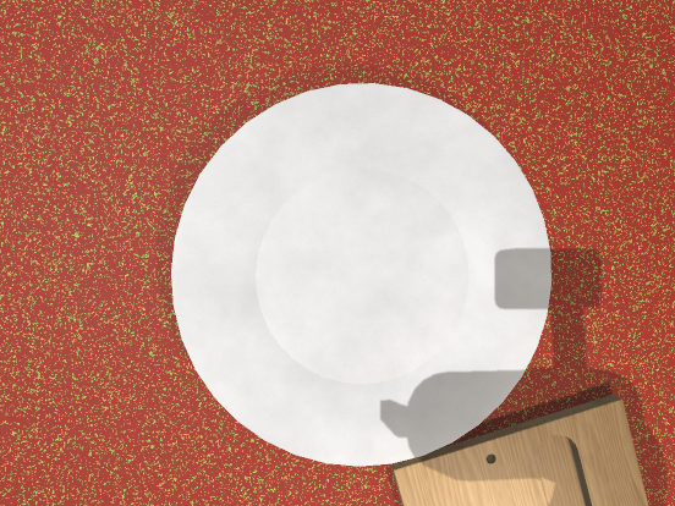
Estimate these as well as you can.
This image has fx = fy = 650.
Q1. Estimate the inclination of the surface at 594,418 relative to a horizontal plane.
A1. 0 deg

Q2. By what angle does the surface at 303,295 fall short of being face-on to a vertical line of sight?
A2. 0 deg

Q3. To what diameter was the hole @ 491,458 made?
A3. 7 mm

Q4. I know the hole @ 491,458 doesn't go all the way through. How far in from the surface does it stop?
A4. 6 mm

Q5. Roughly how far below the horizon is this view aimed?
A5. 84 deg

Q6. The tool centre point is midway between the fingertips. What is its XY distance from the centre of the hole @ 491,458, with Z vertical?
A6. 137 mm

